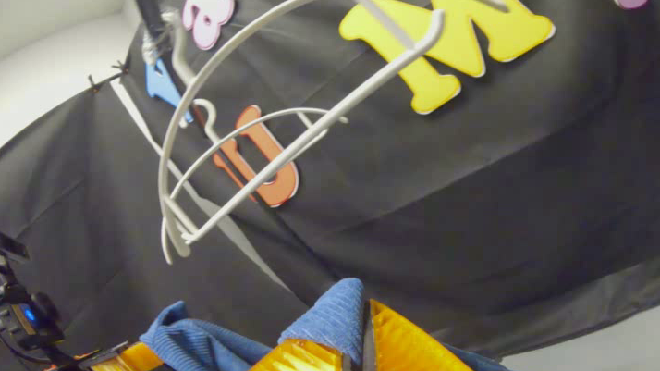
Q: Taking depth into account, what's the distance between point (556, 97) and point (580, 106)? Roughly is fine.
A: ~0.06 meters
Q: Who is nearer to the camera, point (556, 97) or point (320, 357)?
A: point (320, 357)
Q: What distance separates point (286, 352) from the camera? Roughly is fine.
A: ~0.09 meters
Q: Which is further into the scene, point (413, 28) or point (284, 131)?
A: point (284, 131)
Q: How far does point (580, 106) lie from the point of view of this shot? Roughly is fine.
A: ~0.39 meters
Q: Quick one: depth of point (267, 365)? Roughly is fine.
A: ~0.08 meters
